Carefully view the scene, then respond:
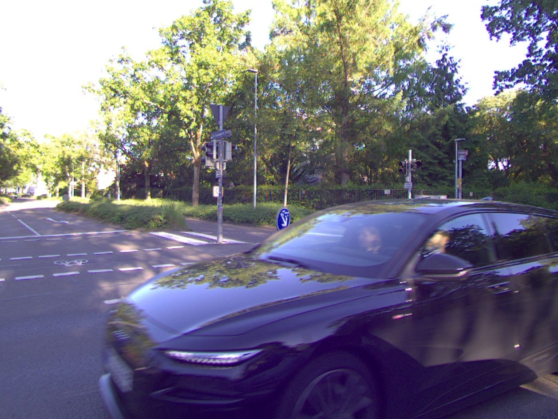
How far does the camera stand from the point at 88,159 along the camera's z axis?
207 feet

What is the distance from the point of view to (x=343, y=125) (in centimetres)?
2797

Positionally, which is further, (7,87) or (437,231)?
(7,87)

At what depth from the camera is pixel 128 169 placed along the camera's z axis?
184ft

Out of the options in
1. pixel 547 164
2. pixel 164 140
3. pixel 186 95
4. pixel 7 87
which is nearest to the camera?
pixel 186 95

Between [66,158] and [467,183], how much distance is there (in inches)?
2566

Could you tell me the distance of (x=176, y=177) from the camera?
46587 millimetres

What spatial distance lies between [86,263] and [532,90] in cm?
2384

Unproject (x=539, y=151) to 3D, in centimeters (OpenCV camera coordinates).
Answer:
(2648, -578, 4759)

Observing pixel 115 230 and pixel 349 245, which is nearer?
pixel 349 245

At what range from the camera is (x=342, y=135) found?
28.1 meters

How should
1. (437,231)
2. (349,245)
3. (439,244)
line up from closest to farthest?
1. (349,245)
2. (437,231)
3. (439,244)

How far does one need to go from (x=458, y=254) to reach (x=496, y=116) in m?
47.4

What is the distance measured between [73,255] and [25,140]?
2619 inches

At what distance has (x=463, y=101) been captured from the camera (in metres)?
31.9

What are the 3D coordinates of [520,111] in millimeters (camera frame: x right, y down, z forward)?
(12901, -5107, 24775)

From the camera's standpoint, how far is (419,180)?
96.0ft

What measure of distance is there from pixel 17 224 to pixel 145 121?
1017 inches

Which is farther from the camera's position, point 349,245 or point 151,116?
point 151,116

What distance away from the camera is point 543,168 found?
2011 inches

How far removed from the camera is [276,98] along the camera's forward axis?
21774 millimetres

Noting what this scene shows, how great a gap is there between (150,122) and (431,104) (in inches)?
907

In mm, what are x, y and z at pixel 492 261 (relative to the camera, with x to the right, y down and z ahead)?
(1505, 348, 3295)
